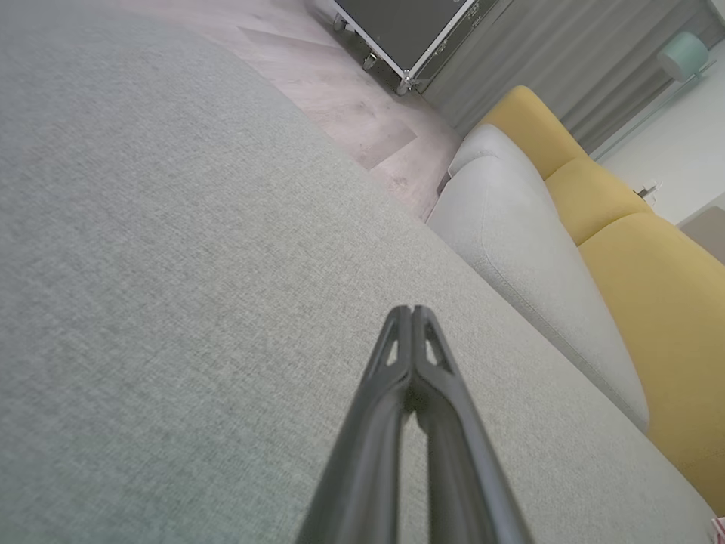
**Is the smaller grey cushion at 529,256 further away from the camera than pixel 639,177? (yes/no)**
no

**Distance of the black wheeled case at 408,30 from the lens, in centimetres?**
222.9 centimetres

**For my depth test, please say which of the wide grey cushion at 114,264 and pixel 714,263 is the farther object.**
pixel 714,263

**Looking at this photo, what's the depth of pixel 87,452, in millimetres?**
114 millimetres

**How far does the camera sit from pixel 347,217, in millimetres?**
287 millimetres

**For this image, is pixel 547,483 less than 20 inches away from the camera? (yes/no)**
yes

